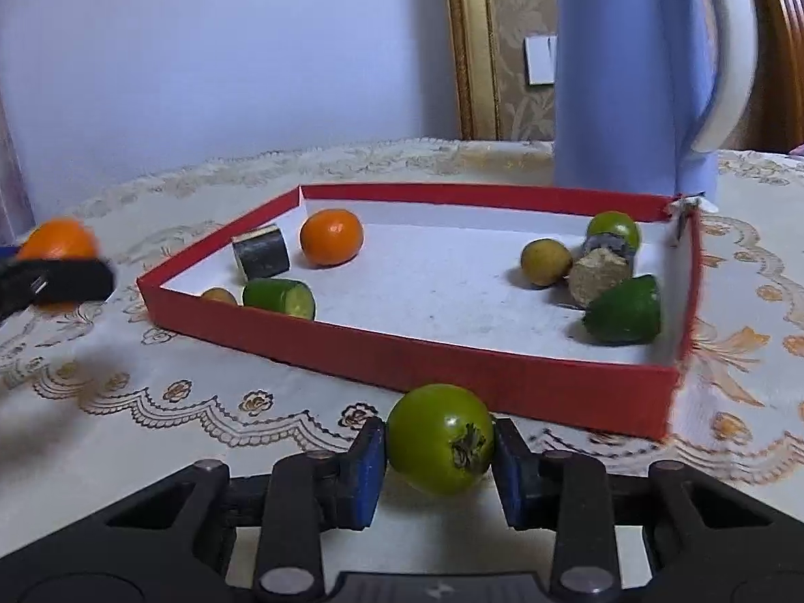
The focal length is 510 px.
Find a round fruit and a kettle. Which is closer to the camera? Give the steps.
Round fruit: pixel (441, 439), depth ≈ 12.6 cm
Kettle: pixel (635, 59), depth ≈ 32.5 cm
Depths: 12.6 < 32.5
Answer: round fruit
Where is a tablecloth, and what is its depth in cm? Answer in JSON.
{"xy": [172, 400], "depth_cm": 23.7}
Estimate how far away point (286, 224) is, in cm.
42.1
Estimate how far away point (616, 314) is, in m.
0.227
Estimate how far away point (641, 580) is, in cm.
12.4
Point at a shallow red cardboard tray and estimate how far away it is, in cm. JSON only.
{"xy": [513, 380], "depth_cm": 18.9}
